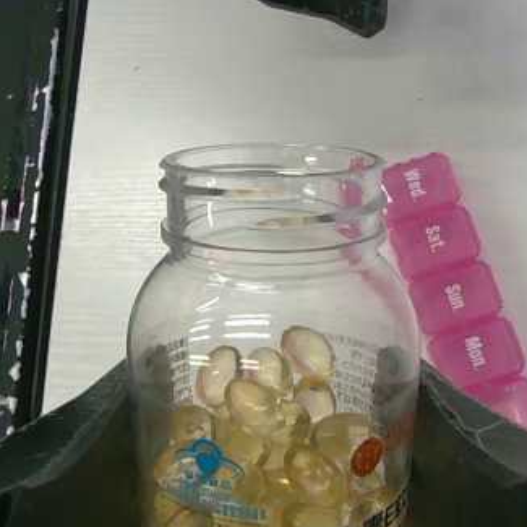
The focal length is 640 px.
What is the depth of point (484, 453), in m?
0.08
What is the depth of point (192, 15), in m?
0.36
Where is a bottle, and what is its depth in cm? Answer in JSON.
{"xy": [274, 339], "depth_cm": 9.6}
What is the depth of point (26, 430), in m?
0.09
